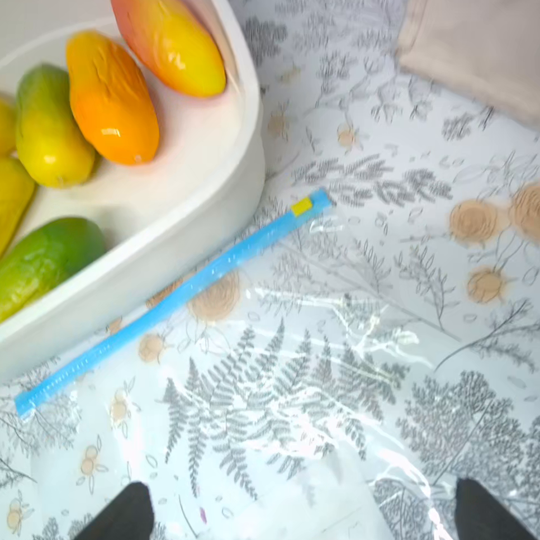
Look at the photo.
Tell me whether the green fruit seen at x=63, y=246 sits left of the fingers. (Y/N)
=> Y
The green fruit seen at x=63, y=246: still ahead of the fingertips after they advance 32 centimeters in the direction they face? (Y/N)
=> N
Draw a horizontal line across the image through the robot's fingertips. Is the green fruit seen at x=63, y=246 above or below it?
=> above
